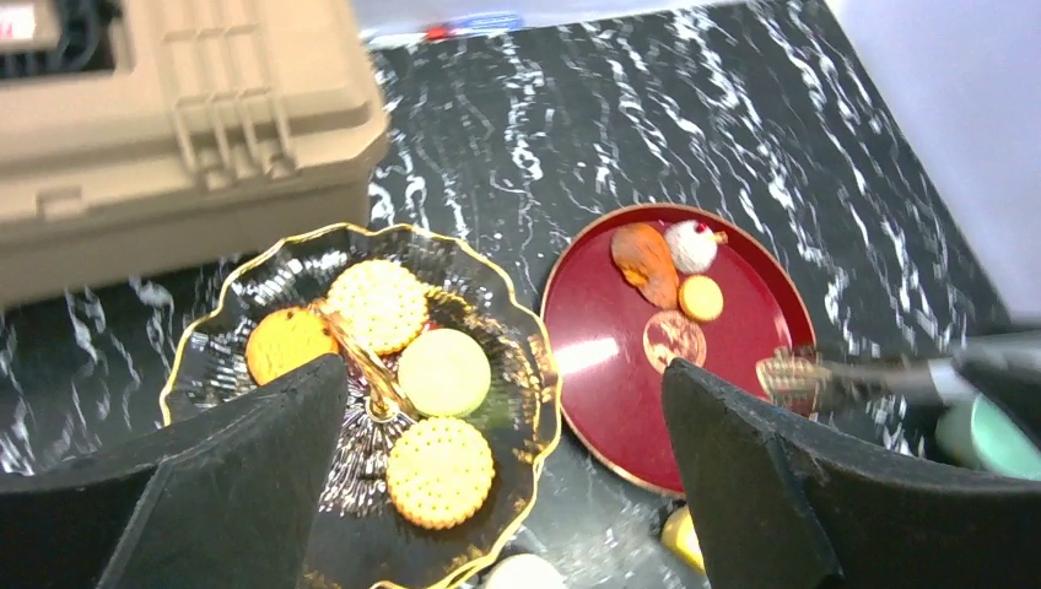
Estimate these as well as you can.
Input: Is the pixel column number of the ribbed tan plastic case at pixel (185, 156) lower than that of the image's centre column?
Output: Yes
Input: To reach the ribbed tan plastic case at pixel (185, 156) from the image centre, should the gripper move towards or away from the image's left edge?
Output: Towards
